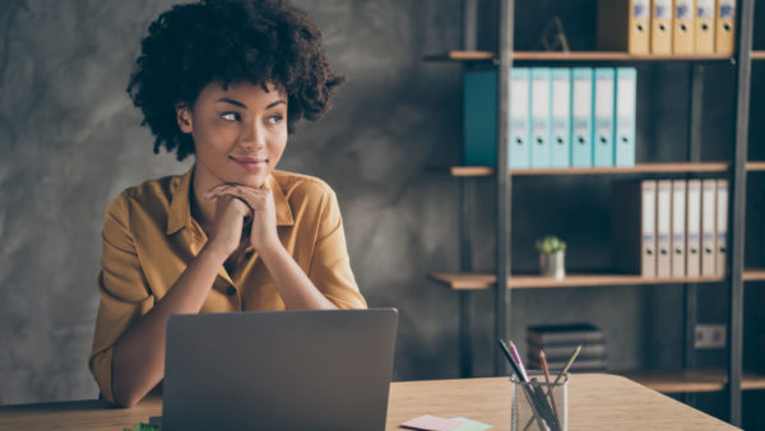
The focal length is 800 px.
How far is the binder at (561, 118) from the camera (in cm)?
281.4
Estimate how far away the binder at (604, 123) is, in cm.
284.0
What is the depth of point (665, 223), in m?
2.89
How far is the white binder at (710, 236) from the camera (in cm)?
292.6
